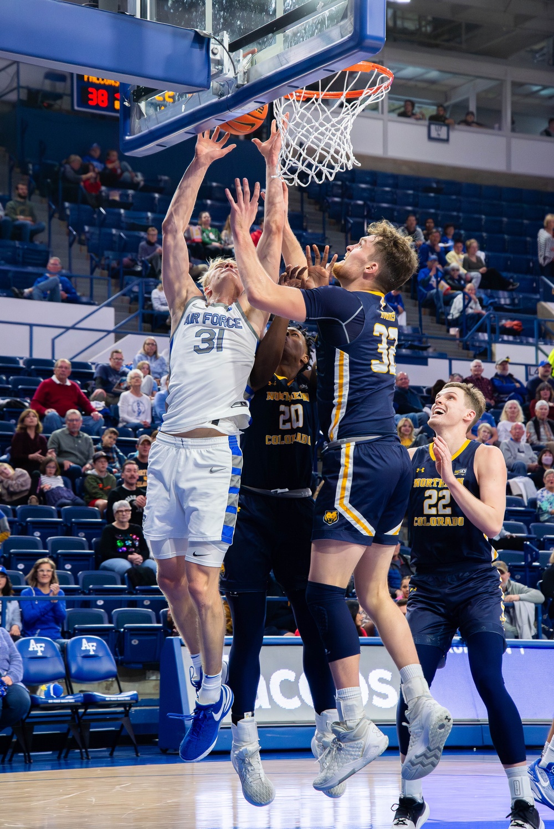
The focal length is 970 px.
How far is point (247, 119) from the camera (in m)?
5.898
